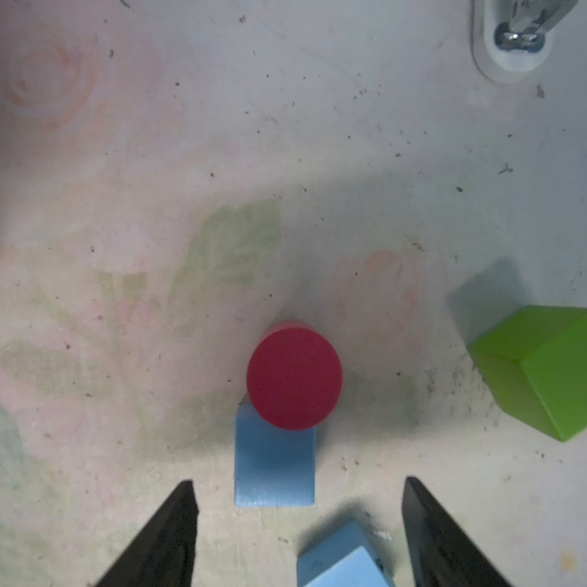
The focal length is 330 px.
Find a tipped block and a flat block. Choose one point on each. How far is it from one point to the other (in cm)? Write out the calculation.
Tipped block: pixel (343, 561), depth ~ 12.0 cm
Flat block: pixel (274, 467), depth ~ 11.7 cm
Gap across the image ~ 4.2 cm
Depth gap = 12.0 - 11.7 = 0.3 cm
Straight-line distance = sqrt(gap across the image**2 + depth gap**2) = sqrt(4.2**2 + 0.3**2) = 4.2 cm
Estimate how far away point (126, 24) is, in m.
0.125
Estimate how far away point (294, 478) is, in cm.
11.7
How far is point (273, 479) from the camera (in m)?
0.117
